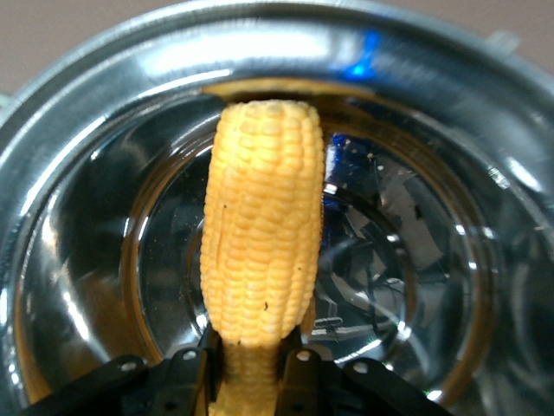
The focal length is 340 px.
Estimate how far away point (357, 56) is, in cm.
10.0
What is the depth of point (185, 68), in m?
0.107
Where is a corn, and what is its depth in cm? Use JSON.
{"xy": [262, 208], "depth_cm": 11.5}
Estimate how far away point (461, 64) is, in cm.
9.8
